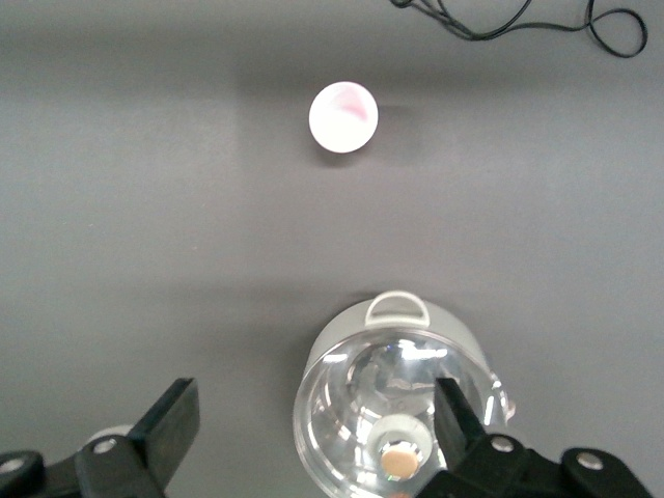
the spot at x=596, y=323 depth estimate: 541 millimetres.
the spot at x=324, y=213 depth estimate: 556 millimetres.
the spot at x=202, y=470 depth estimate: 640 millimetres.
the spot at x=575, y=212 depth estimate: 522 millimetres.
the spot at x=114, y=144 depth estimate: 571 millimetres.
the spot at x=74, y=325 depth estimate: 622 millimetres.
